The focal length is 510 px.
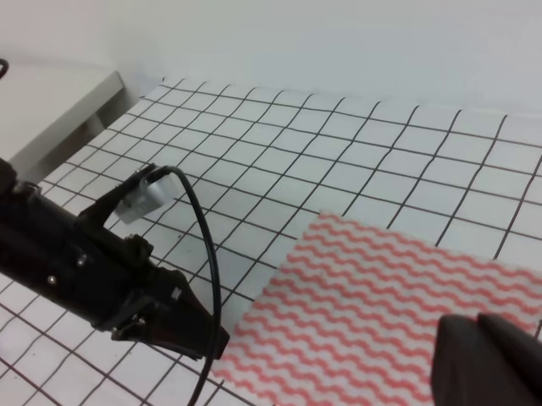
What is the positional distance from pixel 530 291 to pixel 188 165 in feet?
1.308

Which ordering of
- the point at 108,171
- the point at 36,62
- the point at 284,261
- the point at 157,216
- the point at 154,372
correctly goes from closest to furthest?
the point at 154,372
the point at 284,261
the point at 157,216
the point at 108,171
the point at 36,62

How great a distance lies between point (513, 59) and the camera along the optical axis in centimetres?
50.8

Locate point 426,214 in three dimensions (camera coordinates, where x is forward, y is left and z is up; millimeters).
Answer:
(480, -152, 4)

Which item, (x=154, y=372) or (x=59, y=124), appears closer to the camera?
(x=154, y=372)

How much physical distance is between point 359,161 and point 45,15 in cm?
65.6

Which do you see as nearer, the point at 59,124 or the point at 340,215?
the point at 340,215

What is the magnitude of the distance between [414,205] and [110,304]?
0.972 feet

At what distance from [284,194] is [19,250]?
11.90 inches

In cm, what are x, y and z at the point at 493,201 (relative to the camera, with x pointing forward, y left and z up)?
(47.0, -20.9, 1.5)

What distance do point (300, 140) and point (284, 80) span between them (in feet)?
0.418

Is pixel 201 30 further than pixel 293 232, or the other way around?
pixel 201 30

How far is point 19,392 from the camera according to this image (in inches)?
17.57

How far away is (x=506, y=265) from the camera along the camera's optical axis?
1.371 feet

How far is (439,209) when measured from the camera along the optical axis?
18.91 inches

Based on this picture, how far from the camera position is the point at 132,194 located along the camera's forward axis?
0.357m

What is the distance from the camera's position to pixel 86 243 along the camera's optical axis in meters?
0.325

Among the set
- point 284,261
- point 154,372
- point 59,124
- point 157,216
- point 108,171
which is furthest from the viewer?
point 59,124

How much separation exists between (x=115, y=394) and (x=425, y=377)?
0.242m

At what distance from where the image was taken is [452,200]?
484 millimetres

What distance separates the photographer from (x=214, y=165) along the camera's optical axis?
0.621 meters

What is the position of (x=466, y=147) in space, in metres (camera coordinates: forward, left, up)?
(0.531, -0.209, 0.073)

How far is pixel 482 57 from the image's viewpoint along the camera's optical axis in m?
0.524
